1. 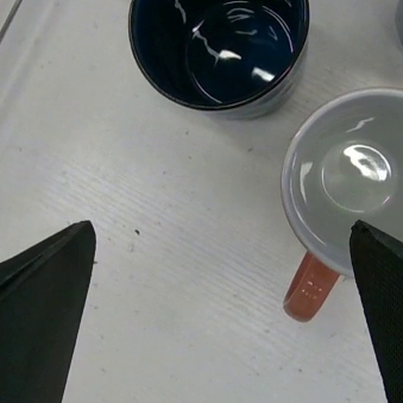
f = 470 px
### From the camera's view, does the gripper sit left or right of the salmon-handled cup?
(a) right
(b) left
(b)

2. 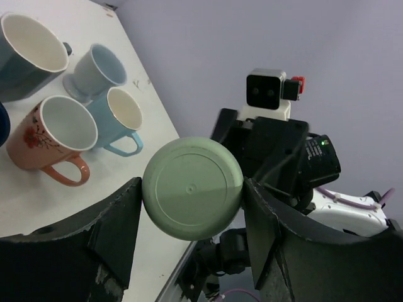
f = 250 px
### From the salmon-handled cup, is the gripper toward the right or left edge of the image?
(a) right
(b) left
(a)

